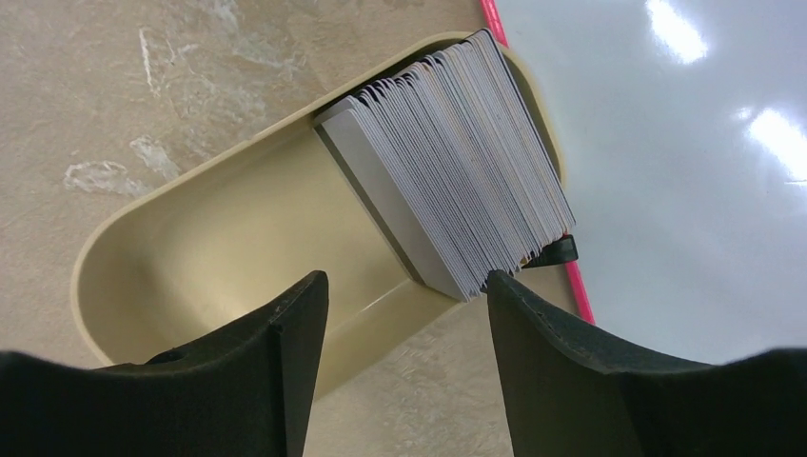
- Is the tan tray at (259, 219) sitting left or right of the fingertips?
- For the tan tray at (259, 219), it's left.
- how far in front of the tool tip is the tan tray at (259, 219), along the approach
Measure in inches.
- I'd say 1.5 inches.
